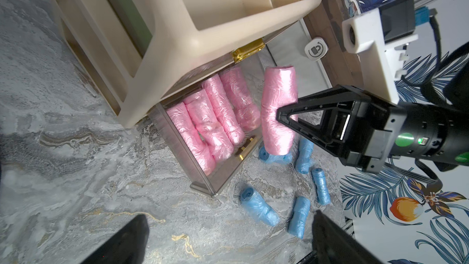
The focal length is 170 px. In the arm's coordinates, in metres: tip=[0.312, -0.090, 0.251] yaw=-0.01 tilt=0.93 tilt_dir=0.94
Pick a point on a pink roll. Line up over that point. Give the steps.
Pink roll: pixel (280, 82)
Where the gripper would land: (141, 190)
Gap right in the picture ≈ 0.100 m
Gap up in the picture ≈ 0.123 m
Picture right, in the arm's axes = (cos(yaw), sin(yaw)) = (cos(-0.01), sin(-0.01)) = (1.000, -0.010)
Picture up, in the arm's axes = (-sin(yaw), cos(yaw)) = (0.010, 1.000)
Move = gap right × picture right + gap up × picture up = 0.100 × (1.000, -0.010) + 0.123 × (0.010, 1.000) = (0.101, 0.122) m
New position = tip + move = (0.312, -0.090) + (0.101, 0.122) = (0.413, 0.032) m
Length of the move = √(0.101² + 0.122²) = 0.158 m
Lined up already (within 0.02 m)? 0.158 ≥ 0.02, so no
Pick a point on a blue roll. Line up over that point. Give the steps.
Blue roll: pixel (262, 212)
Where the gripper would land: (141, 190)
Gap right in the picture ≈ 0.245 m
Gap up in the picture ≈ -0.058 m
Picture right, in the arm's axes = (cos(yaw), sin(yaw)) = (cos(-0.01), sin(-0.01)) = (1.000, -0.010)
Picture up, in the arm's axes = (-sin(yaw), cos(yaw)) = (0.010, 1.000)
Move = gap right × picture right + gap up × picture up = 0.245 × (1.000, -0.010) + (-0.058) × (0.010, 1.000) = (0.244, -0.060) m
New position = tip + move = (0.312, -0.090) + (0.244, -0.060) = (0.556, -0.150) m
Length of the move = √(0.244² + (-0.060)²) = 0.251 m
Lined up already (within 0.02 m)? 0.251 ≥ 0.02, so no
